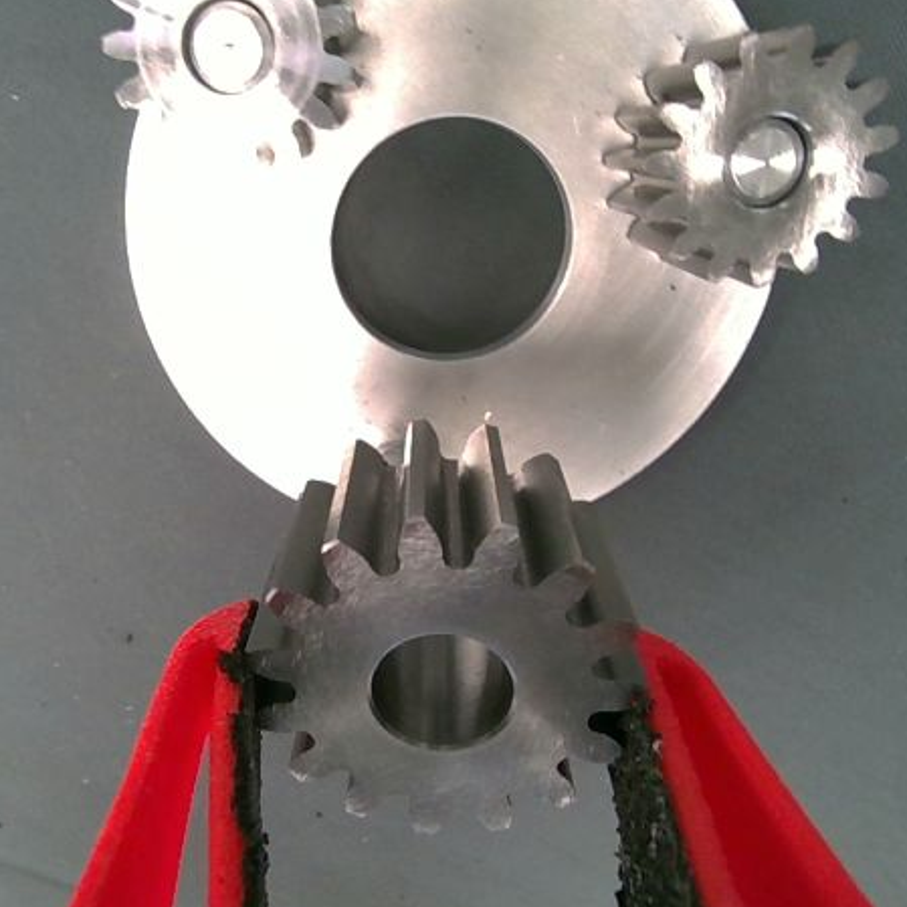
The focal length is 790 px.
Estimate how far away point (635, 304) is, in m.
0.164
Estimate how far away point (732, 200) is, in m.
0.131
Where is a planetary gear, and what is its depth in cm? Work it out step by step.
Location: (233, 41)
Edge pixels: (114, 58), (342, 58)
Span in the image = 342 − 114 = 228 px
Real span ≈ 3.7 cm
Depth = focal length × real span / span in the image = 790 × 3.7 / 228 = 12.8 cm
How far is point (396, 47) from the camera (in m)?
0.149
